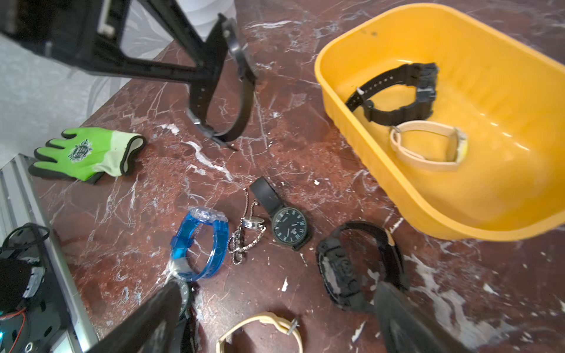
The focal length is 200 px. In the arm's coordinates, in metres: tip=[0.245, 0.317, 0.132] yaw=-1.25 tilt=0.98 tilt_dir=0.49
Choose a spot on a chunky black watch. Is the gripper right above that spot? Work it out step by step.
Chunky black watch: pixel (418, 75)
Spot straight below the gripper: (307, 292)
Offset right in the image ≈ 0.138 m
Offset up in the image ≈ 0.190 m
Image right, in the arm's axes = (cos(yaw), sin(yaw)) = (cos(-1.25), sin(-1.25)) = (0.315, -0.949)
Image up, in the arm's axes = (-sin(yaw), cos(yaw)) = (0.949, 0.315)
Move = offset right × image right + offset up × image up = 0.138 × (0.315, -0.949) + 0.190 × (0.949, 0.315) = (0.224, -0.071) m
Goal = tip + move = (0.245, 0.317) + (0.224, -0.071) = (0.469, 0.246) m
Length of the move = √(0.224² + (-0.071)²) = 0.235 m
Lined up (within 0.02 m)? 0.235 ≥ 0.02, so no
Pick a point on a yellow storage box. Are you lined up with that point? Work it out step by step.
Yellow storage box: pixel (501, 85)
Spot straight below the gripper: (307, 292)
Offset right in the image ≈ 0.213 m
Offset up in the image ≈ 0.174 m
Image right, in the arm's axes = (cos(yaw), sin(yaw)) = (cos(-1.25), sin(-1.25)) = (0.315, -0.949)
Image up, in the arm's axes = (-sin(yaw), cos(yaw)) = (0.949, 0.315)
Move = offset right × image right + offset up × image up = 0.213 × (0.315, -0.949) + 0.174 × (0.949, 0.315) = (0.232, -0.147) m
Goal = tip + move = (0.245, 0.317) + (0.232, -0.147) = (0.477, 0.170) m
Length of the move = √(0.232² + (-0.147)²) = 0.275 m
Lined up (within 0.02 m)? 0.275 ≥ 0.02, so no
